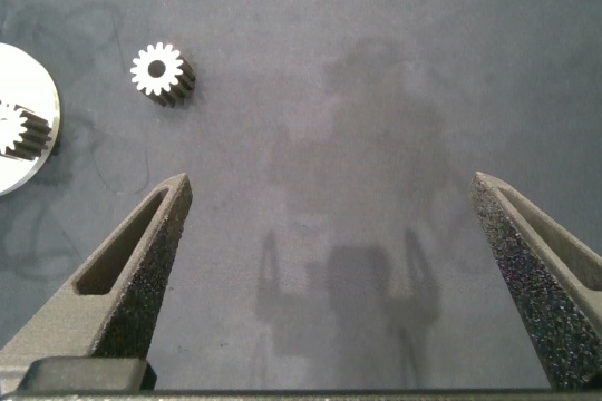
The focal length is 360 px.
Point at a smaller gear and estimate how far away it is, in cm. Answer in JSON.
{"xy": [13, 131], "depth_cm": 27.7}
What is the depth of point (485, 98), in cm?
27.2
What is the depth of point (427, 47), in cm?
28.2
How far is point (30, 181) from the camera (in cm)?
30.5
